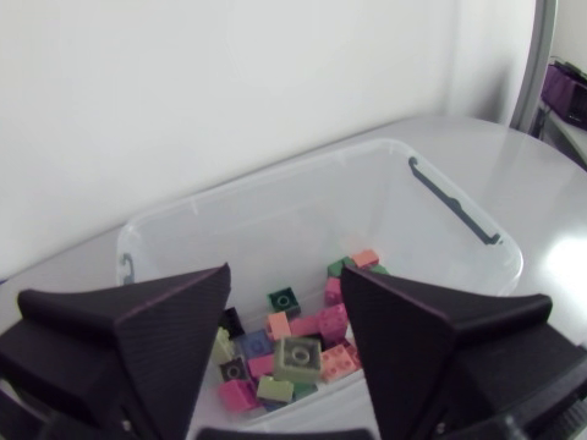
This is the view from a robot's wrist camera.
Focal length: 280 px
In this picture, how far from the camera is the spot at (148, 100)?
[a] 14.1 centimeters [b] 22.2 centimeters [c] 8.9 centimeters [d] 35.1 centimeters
[d] 35.1 centimeters

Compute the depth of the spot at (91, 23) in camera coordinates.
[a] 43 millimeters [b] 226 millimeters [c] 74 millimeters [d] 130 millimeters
[b] 226 millimeters

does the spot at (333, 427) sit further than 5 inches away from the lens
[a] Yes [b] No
[a] Yes

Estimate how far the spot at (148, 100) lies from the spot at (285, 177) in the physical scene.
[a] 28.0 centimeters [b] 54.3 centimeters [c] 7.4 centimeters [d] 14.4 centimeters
[a] 28.0 centimeters

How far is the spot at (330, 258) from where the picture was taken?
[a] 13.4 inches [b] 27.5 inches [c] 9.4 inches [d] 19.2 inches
[a] 13.4 inches

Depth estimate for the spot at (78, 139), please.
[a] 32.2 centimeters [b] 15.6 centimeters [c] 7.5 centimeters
[a] 32.2 centimeters

